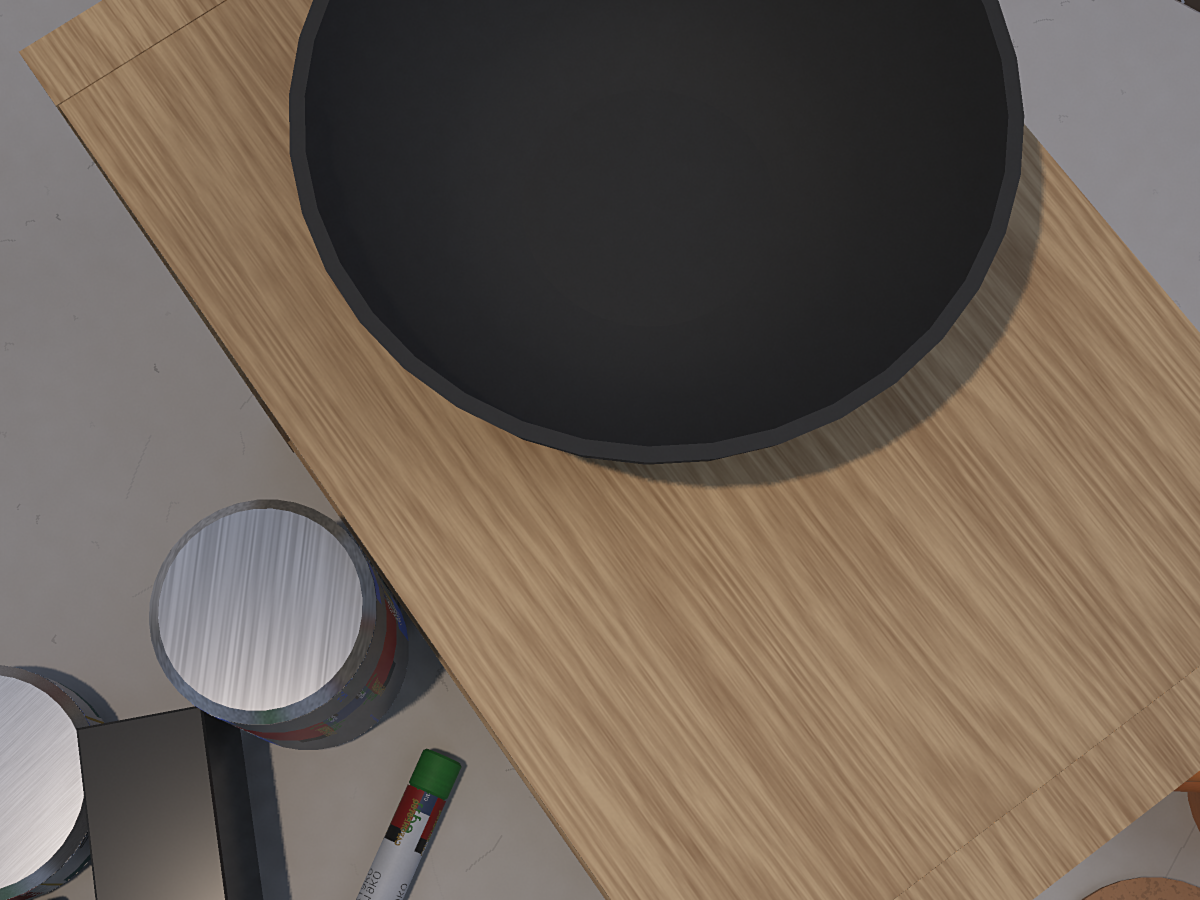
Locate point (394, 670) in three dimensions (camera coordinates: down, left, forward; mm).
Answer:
(80, 75, 635)

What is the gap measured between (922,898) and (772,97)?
172mm

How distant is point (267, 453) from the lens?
2.270ft

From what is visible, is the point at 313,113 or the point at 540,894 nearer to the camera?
the point at 313,113

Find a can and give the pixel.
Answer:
(278, 625)

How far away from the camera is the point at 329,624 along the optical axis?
564 mm

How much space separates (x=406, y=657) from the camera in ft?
2.166

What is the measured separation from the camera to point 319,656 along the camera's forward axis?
1.844ft

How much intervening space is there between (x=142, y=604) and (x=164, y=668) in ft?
0.391

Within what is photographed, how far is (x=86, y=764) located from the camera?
0.597 metres

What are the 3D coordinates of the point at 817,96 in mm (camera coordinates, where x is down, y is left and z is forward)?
(-76, -47, 378)

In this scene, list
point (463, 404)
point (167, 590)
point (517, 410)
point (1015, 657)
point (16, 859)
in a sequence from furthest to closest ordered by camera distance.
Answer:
1. point (16, 859)
2. point (167, 590)
3. point (1015, 657)
4. point (517, 410)
5. point (463, 404)

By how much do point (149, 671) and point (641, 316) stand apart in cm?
36.7

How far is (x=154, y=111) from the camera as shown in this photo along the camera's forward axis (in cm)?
38.8

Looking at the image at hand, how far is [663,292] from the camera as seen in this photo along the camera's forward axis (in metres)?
0.373

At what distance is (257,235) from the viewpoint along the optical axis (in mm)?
381

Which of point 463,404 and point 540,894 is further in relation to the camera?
point 540,894

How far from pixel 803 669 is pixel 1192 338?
11.1cm
